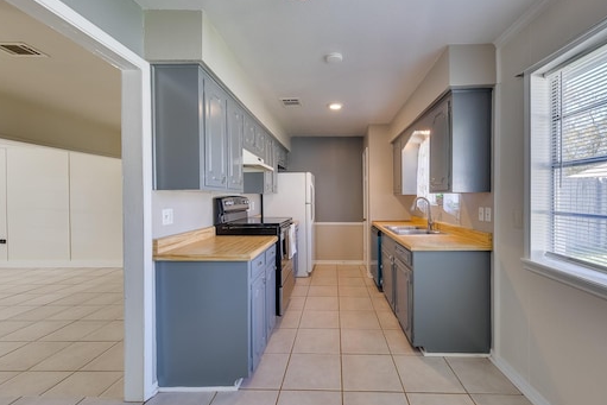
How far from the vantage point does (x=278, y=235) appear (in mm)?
2896

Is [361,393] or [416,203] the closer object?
[361,393]

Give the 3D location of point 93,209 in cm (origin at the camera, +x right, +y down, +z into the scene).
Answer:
(-377, 13, 548)

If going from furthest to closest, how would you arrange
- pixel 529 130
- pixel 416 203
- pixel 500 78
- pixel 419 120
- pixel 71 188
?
pixel 71 188 → pixel 416 203 → pixel 419 120 → pixel 500 78 → pixel 529 130

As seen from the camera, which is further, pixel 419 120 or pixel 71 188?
pixel 71 188

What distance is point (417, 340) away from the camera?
2.19 metres

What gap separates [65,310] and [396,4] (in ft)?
14.6

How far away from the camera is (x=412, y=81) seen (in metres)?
2.75

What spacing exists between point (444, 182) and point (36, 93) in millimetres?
4271

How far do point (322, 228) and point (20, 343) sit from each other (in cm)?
393

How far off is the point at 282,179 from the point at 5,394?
3466mm

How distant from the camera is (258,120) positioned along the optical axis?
3251mm

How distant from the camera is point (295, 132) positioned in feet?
16.7

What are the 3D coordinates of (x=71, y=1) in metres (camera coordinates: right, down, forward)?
(-1.06, -0.93, 1.40)

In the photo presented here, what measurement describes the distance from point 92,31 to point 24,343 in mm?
2798

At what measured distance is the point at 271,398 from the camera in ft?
5.98

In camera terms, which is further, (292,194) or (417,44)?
(292,194)

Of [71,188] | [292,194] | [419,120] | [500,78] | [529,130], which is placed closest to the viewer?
[529,130]

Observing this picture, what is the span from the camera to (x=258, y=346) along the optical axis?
2.13m

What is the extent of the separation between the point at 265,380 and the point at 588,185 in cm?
235

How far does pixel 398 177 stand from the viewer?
3.87 m

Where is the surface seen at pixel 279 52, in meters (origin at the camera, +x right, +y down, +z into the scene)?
(-0.17, -1.23, 2.29)

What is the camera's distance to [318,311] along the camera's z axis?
10.3 ft
